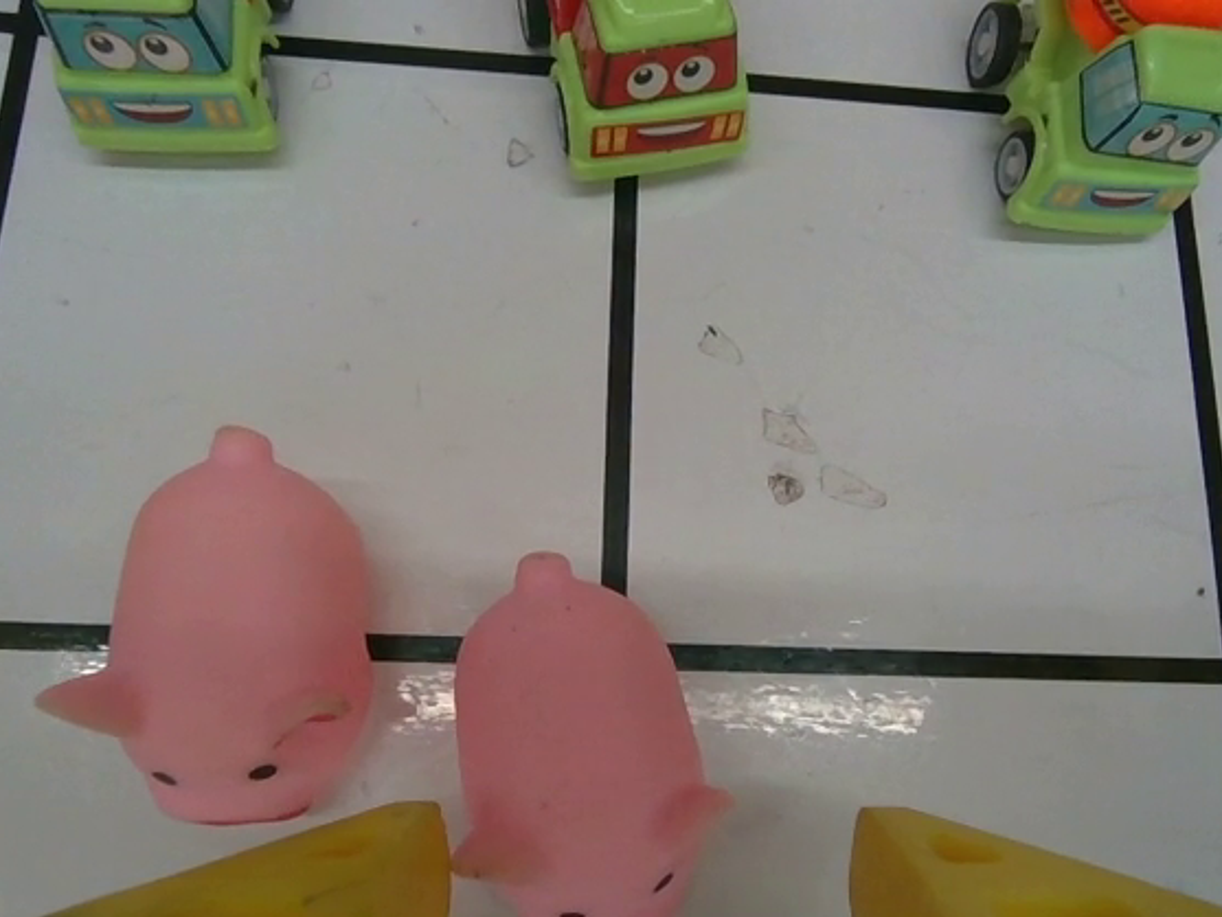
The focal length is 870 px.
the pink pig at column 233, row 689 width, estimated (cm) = 3.6
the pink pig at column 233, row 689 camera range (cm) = 10.0
